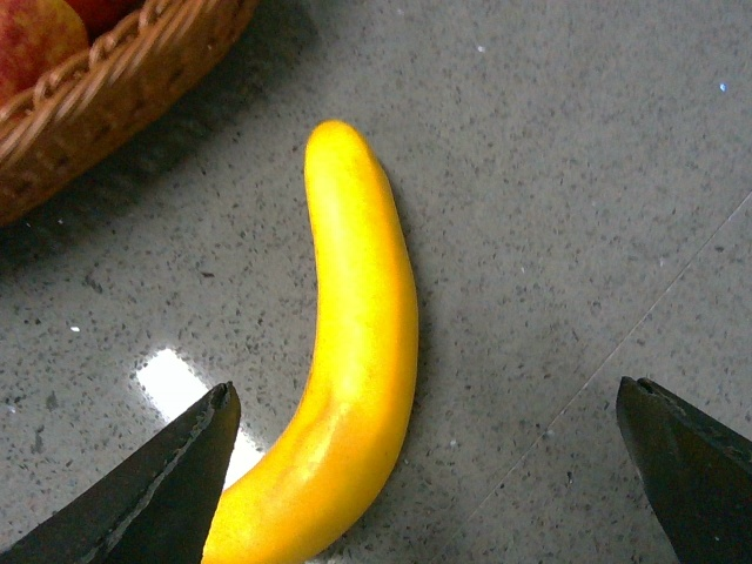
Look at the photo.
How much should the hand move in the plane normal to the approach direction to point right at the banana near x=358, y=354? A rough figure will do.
Left: 14 mm, then down: 31 mm.

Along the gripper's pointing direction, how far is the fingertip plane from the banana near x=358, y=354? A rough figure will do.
53 mm.

